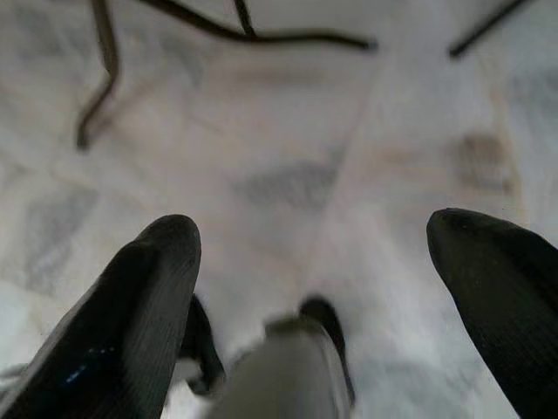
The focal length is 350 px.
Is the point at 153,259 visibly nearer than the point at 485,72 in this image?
Yes

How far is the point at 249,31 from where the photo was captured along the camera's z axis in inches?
22.15

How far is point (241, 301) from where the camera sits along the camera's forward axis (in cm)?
63.6

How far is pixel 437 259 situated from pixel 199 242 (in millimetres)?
69

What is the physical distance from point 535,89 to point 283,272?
1.742 feet

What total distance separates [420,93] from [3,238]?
0.940 meters

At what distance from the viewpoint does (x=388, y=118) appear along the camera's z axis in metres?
0.628

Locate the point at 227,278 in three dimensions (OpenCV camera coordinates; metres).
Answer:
(-0.096, 0.128, 0.647)

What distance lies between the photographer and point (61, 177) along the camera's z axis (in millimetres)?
811

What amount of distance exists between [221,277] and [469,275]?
1.958 ft

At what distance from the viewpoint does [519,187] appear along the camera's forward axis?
1.906 ft

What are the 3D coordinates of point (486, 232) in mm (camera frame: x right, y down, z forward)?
(46, 5, 78)

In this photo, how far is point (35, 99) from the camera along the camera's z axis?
863mm

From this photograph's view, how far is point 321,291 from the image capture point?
0.610 m

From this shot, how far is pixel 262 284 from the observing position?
632 mm

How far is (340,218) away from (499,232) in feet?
1.797

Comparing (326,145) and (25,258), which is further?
(25,258)

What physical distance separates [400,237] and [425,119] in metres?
0.215

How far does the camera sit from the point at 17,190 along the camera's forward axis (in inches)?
32.60

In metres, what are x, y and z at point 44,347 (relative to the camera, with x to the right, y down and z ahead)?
(-0.044, 0.026, 0.065)

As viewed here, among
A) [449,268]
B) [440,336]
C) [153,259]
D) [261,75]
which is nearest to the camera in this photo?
[153,259]

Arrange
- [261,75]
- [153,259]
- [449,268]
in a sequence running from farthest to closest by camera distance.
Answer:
[261,75]
[449,268]
[153,259]
